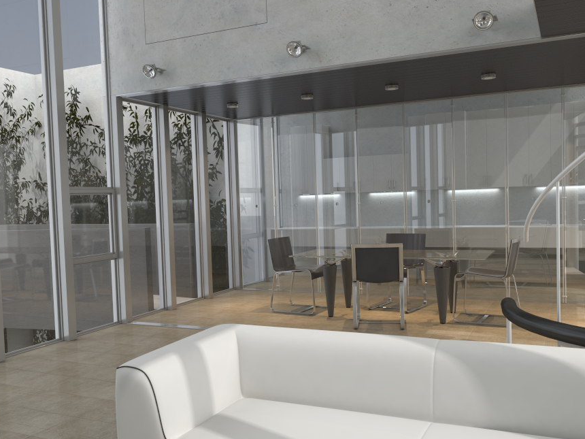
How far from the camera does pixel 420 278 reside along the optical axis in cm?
842

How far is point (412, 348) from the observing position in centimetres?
290

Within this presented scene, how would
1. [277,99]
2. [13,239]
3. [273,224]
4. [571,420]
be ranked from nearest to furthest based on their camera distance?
[571,420]
[13,239]
[277,99]
[273,224]

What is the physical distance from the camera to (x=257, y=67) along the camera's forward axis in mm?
6234

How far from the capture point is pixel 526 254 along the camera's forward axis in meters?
7.84

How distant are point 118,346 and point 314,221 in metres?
3.90

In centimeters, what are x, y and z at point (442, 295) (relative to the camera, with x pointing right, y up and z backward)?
(163, -83, -660)

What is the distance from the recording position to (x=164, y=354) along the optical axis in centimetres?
283

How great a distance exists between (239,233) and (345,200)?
6.18 ft

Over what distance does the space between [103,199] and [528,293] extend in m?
5.44

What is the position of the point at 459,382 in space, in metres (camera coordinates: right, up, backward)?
(0.76, -0.74, -2.75)

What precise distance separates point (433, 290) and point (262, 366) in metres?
5.58

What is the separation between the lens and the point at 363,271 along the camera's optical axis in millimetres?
6440

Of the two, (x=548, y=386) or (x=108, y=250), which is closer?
(x=548, y=386)

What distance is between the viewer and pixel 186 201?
8.47 m

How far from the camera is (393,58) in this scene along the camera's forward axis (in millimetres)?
5648

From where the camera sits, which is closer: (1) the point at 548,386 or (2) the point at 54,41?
(1) the point at 548,386

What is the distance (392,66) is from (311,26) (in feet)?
2.94

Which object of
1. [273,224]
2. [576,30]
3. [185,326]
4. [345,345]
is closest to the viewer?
[345,345]

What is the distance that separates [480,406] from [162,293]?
19.1 feet

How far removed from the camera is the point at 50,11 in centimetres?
617

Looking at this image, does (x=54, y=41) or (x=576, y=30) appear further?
(x=54, y=41)

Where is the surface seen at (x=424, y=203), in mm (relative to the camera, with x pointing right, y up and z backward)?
(1816, 223, -8349)
